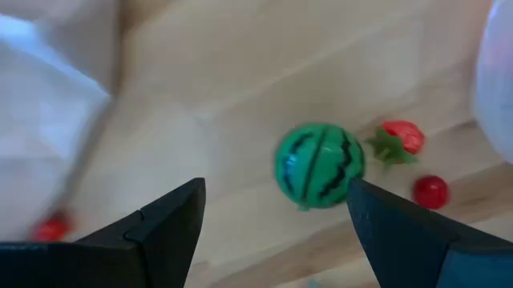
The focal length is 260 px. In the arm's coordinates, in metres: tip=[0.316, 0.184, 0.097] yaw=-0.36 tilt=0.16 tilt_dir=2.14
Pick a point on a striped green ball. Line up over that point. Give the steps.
Striped green ball: at (321, 163)
Going straight down, the gripper lands at: (286, 151)
Error right in the image ≈ 0.022 m
Error up in the image ≈ -0.005 m
Image right, in the arm's axes = (cos(yaw), sin(yaw)) = (cos(-0.36), sin(-0.36)) = (0.936, -0.352)
Image up, in the arm's axes = (-sin(yaw), cos(yaw)) = (0.352, 0.936)
Move = error right · image right + error up · image up = 0.022 · (0.936, -0.352) + (-0.005) · (0.352, 0.936) = (0.019, -0.012) m
New position = tip + move = (0.316, 0.184) + (0.019, -0.012) = (0.335, 0.172) m
Distance to move = √(0.019² + (-0.012)²) = 0.022 m
Lined up already (within 0.02 m)? 0.022 ≥ 0.02, so no
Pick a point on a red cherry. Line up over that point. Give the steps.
Red cherry: at (430, 190)
Going straight down, the gripper lands at: (286, 151)
Error right in the image ≈ 0.110 m
Error up in the image ≈ -0.037 m
Image right, in the arm's axes = (cos(yaw), sin(yaw)) = (cos(-0.36), sin(-0.36)) = (0.936, -0.352)
Image up, in the arm's axes = (-sin(yaw), cos(yaw)) = (0.352, 0.936)
Move = error right · image right + error up · image up = 0.110 · (0.936, -0.352) + (-0.037) · (0.352, 0.936) = (0.090, -0.073) m
New position = tip + move = (0.316, 0.184) + (0.090, -0.073) = (0.406, 0.111) m
Distance to move = √(0.090² + (-0.073)²) = 0.116 m
Lined up already (within 0.02 m)? 0.116 ≥ 0.02, so no
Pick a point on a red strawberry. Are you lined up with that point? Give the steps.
Red strawberry: at (401, 137)
Going straight down, the gripper lands at: (286, 151)
Error right in the image ≈ 0.079 m
Error up in the image ≈ 0.007 m
Image right, in the arm's axes = (cos(yaw), sin(yaw)) = (cos(-0.36), sin(-0.36)) = (0.936, -0.352)
Image up, in the arm's axes = (-sin(yaw), cos(yaw)) = (0.352, 0.936)
Move = error right · image right + error up · image up = 0.079 · (0.936, -0.352) + 0.007 · (0.352, 0.936) = (0.076, -0.021) m
New position = tip + move = (0.316, 0.184) + (0.076, -0.021) = (0.392, 0.163) m
Distance to move = √(0.076² + (-0.021)²) = 0.079 m
Lined up (within 0.02 m)? 0.079 ≥ 0.02, so no
